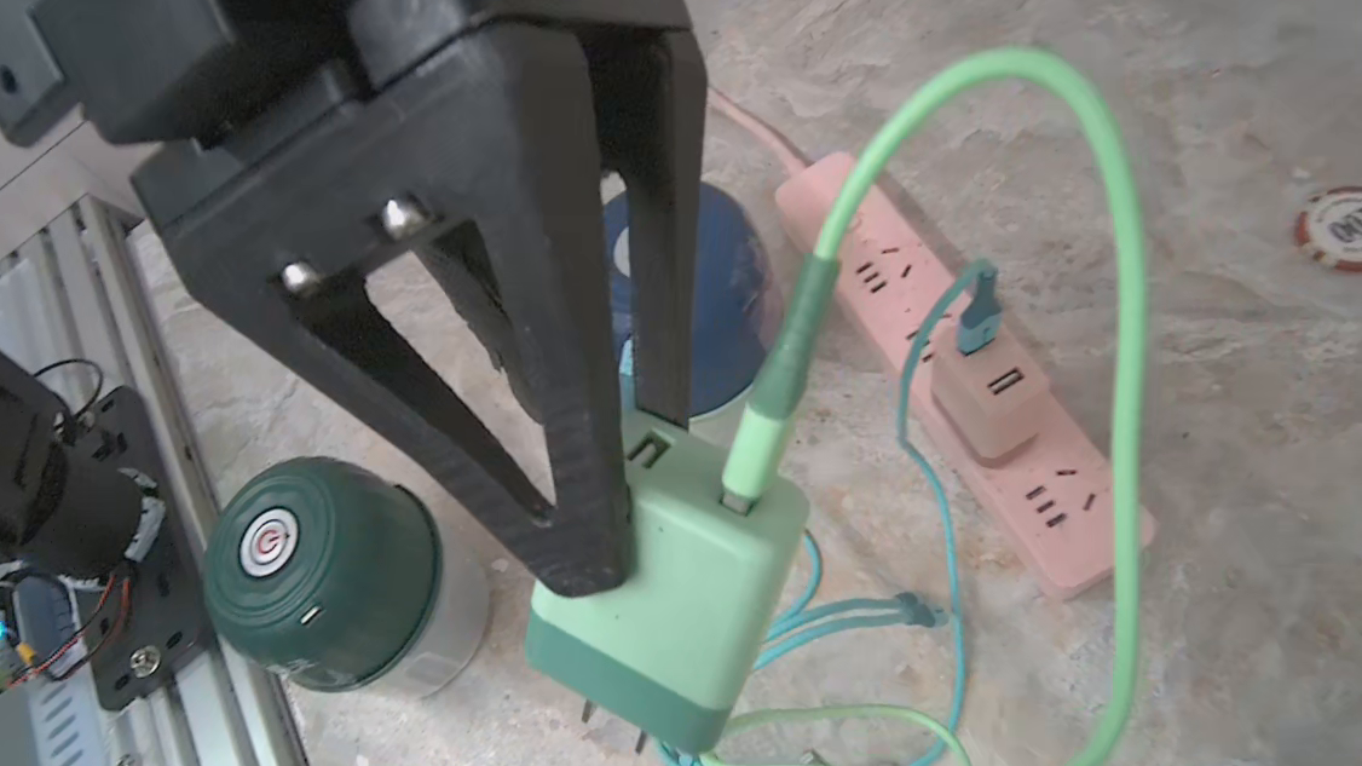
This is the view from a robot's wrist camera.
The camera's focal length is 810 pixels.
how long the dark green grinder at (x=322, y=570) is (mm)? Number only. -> 124
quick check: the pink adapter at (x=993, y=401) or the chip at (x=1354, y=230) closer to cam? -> pink adapter
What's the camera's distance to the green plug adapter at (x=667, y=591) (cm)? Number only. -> 14.6
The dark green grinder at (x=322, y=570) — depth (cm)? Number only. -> 31.5
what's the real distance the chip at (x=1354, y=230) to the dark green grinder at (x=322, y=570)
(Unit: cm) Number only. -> 45.6
